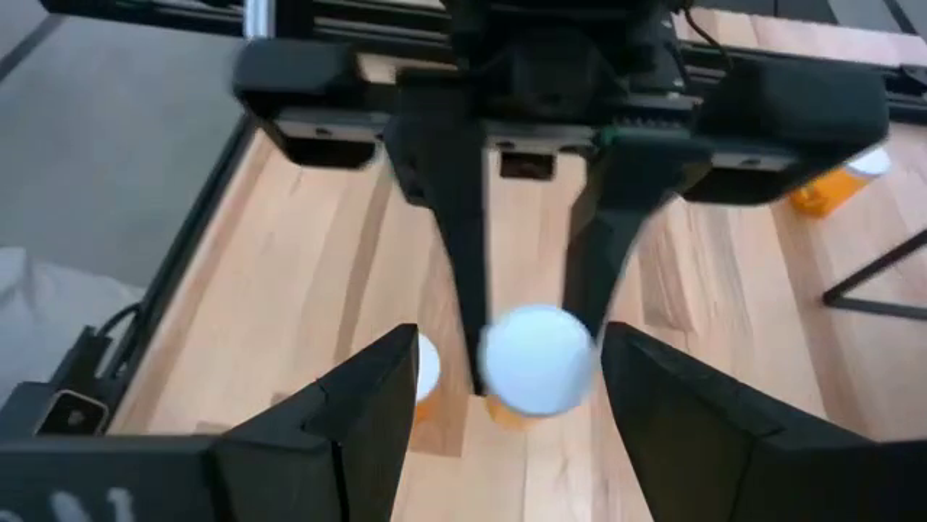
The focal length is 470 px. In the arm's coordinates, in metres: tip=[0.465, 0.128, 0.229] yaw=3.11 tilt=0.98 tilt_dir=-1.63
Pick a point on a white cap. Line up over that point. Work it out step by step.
White cap: pixel (536, 350)
Where the gripper would land: (514, 342)
Gap right in the picture: about 0.005 m
Gap up in the picture: about -0.002 m
Picture right, in the arm's axes = (cos(yaw), sin(yaw)) = (cos(3.11), sin(3.11)) = (-1.000, 0.032)
Picture up, in the arm's axes = (-sin(yaw), cos(yaw)) = (-0.032, -1.000)
Move = gap right * picture right + gap up * picture up = 0.005 * (-1.000, 0.032) + (-0.002) * (-0.032, -1.000) = (-0.005, 0.002) m
Goal = tip + move = (0.465, 0.128) + (-0.005, 0.002) = (0.460, 0.130) m
Length of the move = sqrt((-0.005)^2 + 0.002^2) = 0.005 m
Lined up before the move (within 0.02 m)? 0.005 < 0.02, so yes
